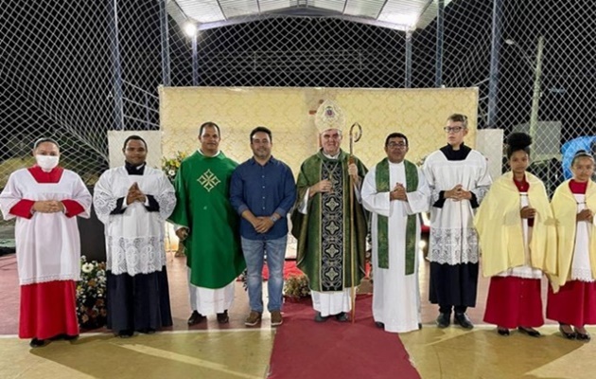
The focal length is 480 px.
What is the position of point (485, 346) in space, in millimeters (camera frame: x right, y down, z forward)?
(1444, 1204, 3721)

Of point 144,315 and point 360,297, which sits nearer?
point 144,315

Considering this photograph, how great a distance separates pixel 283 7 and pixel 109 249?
5194 millimetres

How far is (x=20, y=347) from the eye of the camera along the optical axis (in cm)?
380

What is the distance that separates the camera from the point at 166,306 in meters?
4.13

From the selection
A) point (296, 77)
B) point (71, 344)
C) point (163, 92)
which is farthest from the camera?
point (296, 77)

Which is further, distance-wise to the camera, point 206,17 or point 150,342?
point 206,17

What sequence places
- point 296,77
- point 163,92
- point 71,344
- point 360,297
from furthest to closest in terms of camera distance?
point 296,77 > point 163,92 > point 360,297 > point 71,344

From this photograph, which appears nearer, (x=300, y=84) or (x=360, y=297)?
(x=360, y=297)

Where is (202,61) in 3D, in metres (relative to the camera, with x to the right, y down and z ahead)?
(-2.04, -2.75, 10.39)

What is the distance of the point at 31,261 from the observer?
12.2ft

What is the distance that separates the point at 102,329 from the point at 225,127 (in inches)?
142

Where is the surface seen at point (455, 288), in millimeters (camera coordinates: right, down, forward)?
(1319, 828, 4051)

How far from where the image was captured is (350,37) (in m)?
9.15

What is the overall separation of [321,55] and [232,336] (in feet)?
21.2

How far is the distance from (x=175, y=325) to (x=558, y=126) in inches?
256

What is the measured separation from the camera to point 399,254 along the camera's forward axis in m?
3.97

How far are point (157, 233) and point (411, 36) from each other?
563cm

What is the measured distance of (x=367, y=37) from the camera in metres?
10.0

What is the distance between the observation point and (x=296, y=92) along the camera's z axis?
23.0 ft

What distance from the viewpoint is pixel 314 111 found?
7062 millimetres

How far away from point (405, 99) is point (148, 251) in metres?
4.63

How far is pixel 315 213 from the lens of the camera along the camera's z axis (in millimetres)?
4195
